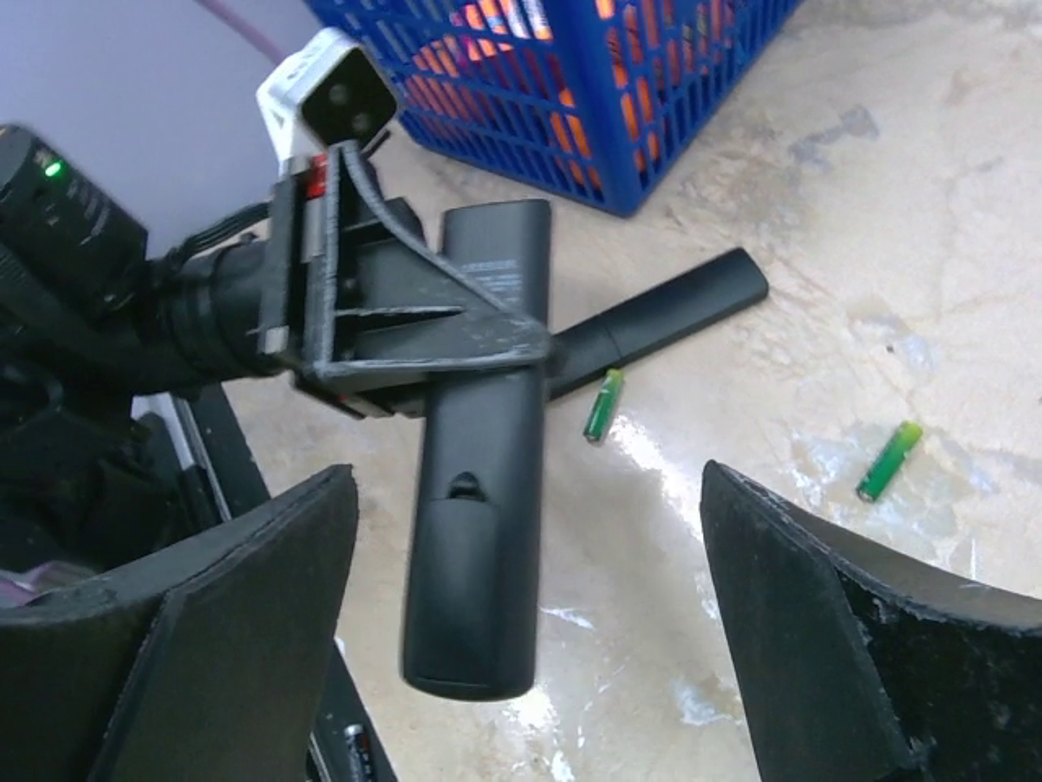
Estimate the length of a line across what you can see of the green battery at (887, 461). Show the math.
Physical size ≈ 4.6 cm
Edge pixels: (862, 499), (915, 423)
Size in the image = √((915 − 862)² + (499 − 423)²) = 93 px
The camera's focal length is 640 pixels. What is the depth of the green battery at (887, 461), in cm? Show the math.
Depth = focal length × physical size / size in the image = 640 × 4.6 / 93 = 31.7 cm
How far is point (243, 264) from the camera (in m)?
0.26
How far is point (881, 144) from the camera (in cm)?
39.8
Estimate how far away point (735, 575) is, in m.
0.12
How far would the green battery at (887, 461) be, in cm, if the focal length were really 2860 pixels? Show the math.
Depth = focal length × physical size / size in the image = 2860 × 4.6 / 93 = 141.5 cm
